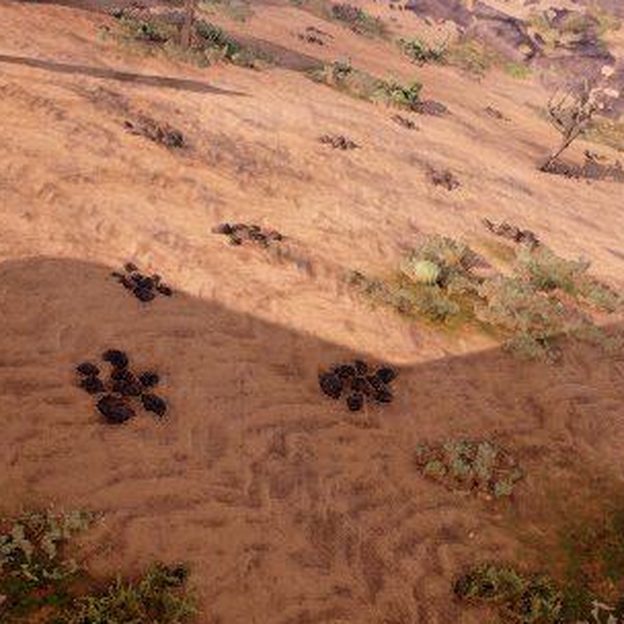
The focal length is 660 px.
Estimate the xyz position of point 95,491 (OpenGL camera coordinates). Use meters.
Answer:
(-1.28, -1.10, -3.95)

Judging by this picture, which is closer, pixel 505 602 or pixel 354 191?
pixel 505 602

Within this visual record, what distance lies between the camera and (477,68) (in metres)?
23.3

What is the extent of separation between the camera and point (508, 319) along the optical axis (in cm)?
740

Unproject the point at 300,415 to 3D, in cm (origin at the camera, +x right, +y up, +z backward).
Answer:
(-8, -83, -506)

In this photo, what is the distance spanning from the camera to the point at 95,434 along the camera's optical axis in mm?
4386

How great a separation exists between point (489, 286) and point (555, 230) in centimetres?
348

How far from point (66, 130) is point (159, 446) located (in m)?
5.77

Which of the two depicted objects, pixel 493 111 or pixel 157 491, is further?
pixel 493 111

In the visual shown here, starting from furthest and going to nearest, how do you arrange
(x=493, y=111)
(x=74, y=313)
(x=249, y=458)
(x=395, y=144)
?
(x=493, y=111) > (x=395, y=144) > (x=74, y=313) > (x=249, y=458)

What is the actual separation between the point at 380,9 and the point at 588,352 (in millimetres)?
22296

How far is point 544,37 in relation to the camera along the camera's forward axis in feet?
79.9

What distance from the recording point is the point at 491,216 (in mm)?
10708

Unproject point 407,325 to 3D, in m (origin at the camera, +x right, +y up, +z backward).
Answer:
(1.01, -0.18, -6.85)

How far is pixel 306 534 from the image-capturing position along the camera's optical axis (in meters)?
4.03

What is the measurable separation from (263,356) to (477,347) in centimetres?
243

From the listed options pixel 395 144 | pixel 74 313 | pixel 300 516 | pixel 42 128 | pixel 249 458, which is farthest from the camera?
pixel 395 144

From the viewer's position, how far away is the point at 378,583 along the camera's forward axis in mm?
3818

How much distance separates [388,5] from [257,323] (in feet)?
78.1

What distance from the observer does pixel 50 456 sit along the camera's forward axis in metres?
4.14

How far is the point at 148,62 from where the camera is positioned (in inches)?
510

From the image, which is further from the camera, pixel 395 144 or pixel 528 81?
pixel 528 81

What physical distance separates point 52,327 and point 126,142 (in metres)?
4.40
